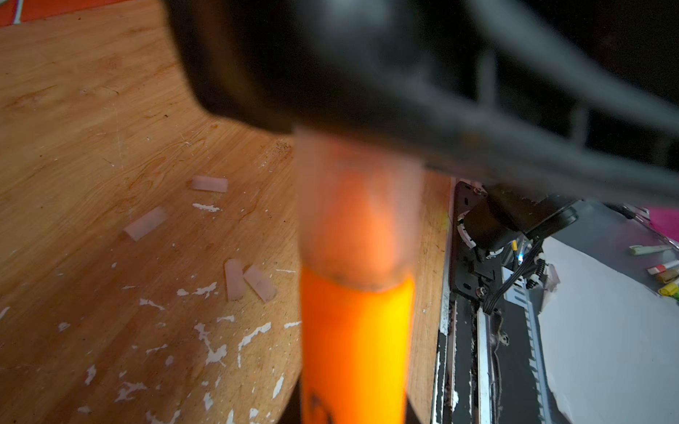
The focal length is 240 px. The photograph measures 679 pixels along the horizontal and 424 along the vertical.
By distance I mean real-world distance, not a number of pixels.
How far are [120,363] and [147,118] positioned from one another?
0.918 ft

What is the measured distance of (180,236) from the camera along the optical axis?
26.0 cm

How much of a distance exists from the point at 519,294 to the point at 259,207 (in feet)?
1.18

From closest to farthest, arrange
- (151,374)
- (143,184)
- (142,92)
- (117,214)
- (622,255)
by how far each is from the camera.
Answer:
(151,374)
(117,214)
(143,184)
(142,92)
(622,255)

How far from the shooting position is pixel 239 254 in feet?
0.87

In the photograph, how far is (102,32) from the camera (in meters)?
0.40

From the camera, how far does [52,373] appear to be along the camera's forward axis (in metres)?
0.19

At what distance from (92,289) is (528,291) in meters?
0.49

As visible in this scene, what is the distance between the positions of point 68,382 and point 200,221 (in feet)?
0.47

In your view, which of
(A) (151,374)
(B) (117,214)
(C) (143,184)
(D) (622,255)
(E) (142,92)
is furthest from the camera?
(D) (622,255)

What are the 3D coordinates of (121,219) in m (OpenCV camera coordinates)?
(-0.223, 0.007, 0.254)

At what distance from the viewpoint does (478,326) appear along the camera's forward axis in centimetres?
29.3

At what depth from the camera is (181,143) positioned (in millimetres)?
324

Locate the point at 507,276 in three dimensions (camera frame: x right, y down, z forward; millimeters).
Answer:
(233, 83, 339)

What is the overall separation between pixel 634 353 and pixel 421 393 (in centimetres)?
32.6

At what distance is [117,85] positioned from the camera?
0.35 metres

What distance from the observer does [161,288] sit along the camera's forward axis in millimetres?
230

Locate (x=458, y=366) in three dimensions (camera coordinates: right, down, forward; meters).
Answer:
(0.126, 0.151, 0.262)

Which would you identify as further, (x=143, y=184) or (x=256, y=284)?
(x=143, y=184)

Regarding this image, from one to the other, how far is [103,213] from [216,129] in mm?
163

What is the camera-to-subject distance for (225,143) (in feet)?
1.12

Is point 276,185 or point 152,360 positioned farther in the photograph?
point 276,185

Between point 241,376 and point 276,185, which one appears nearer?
point 241,376
